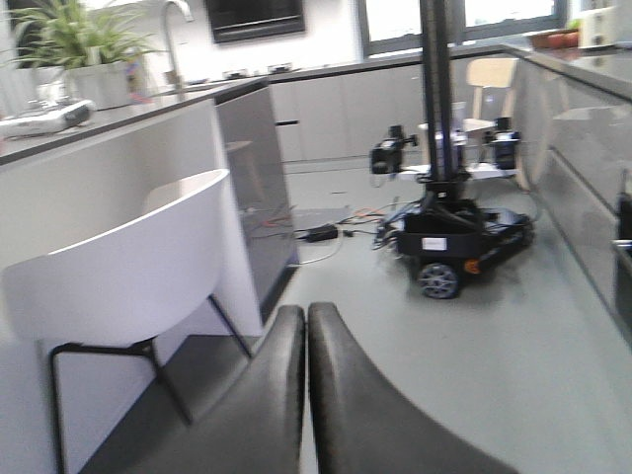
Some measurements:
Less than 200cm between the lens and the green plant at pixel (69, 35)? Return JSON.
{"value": true}
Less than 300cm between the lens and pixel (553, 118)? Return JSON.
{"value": true}
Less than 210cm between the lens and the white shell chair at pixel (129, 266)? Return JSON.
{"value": true}
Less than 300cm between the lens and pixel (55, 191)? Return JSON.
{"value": true}
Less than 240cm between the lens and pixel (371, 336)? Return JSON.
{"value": true}
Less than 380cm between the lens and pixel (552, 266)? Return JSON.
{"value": true}
